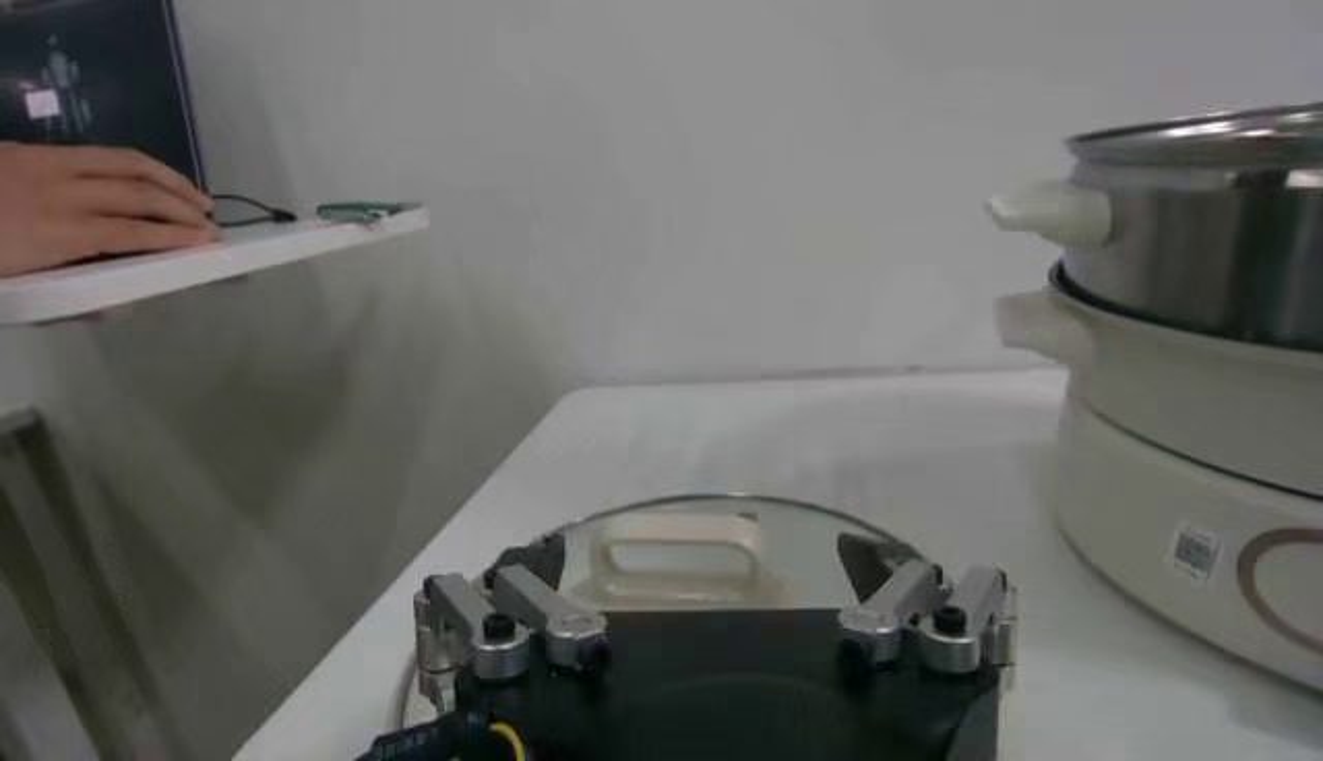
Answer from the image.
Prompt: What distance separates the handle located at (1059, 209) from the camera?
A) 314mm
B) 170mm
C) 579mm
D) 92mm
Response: A

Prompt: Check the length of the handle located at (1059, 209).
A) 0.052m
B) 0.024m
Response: A

